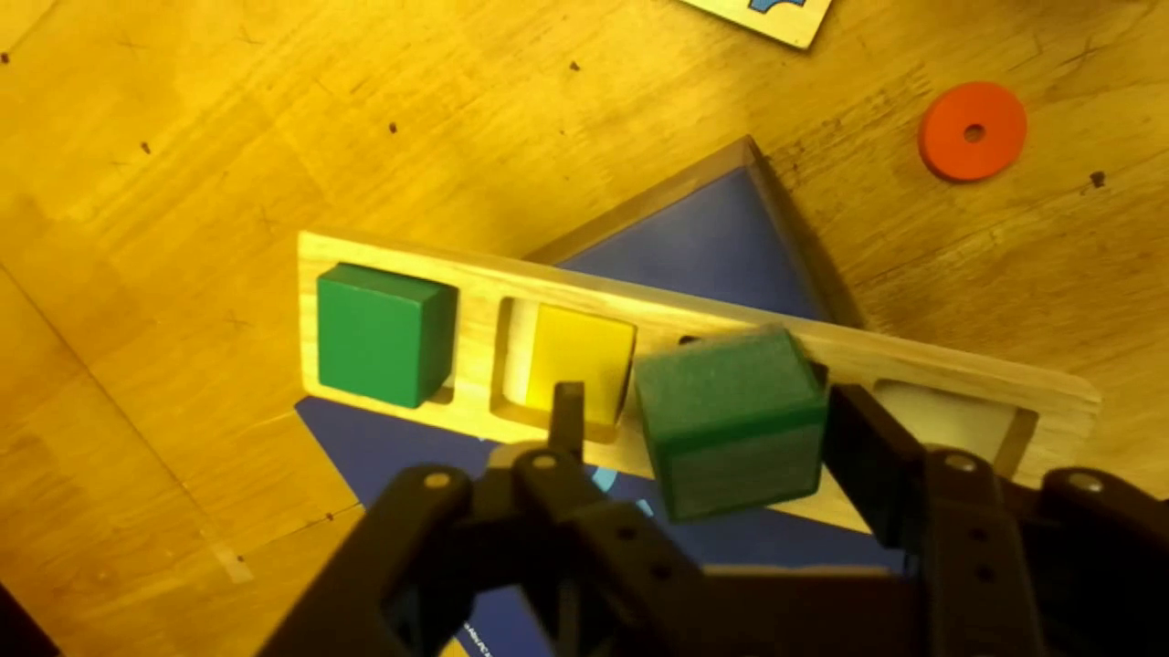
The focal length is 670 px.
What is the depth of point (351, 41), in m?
0.307
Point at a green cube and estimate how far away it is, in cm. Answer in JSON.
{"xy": [731, 423], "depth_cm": 15.0}
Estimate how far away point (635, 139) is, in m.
0.294
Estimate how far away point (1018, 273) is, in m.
0.279
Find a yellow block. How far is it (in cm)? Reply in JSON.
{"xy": [584, 359], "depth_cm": 18.8}
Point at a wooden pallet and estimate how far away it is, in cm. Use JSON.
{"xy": [968, 359], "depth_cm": 16.9}
